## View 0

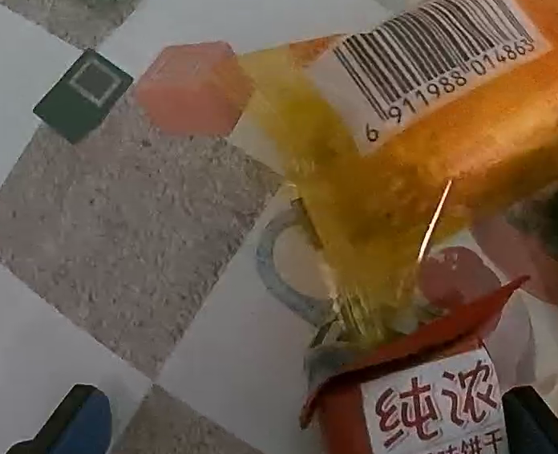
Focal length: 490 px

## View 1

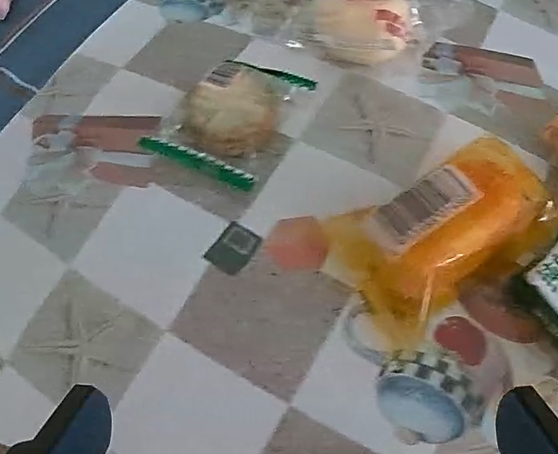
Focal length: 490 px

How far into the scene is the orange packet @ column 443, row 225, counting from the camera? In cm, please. 20
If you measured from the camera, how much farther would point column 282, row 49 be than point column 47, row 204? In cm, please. 4
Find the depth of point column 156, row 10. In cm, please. 33
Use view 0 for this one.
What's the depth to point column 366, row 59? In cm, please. 9
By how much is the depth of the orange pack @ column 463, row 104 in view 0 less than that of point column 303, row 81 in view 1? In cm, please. 18
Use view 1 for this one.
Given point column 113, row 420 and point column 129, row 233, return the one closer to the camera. point column 113, row 420
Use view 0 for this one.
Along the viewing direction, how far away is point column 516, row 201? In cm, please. 13
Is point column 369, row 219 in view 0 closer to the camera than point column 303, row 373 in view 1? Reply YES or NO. YES.
